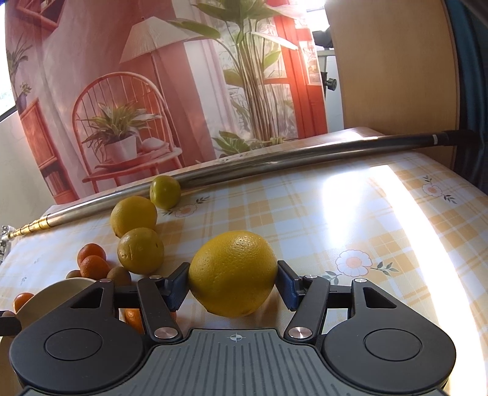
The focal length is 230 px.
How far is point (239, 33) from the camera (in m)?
0.516
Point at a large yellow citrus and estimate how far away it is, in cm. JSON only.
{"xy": [233, 273], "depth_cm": 11.1}
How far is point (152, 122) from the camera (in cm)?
69.0
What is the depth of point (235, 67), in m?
0.583
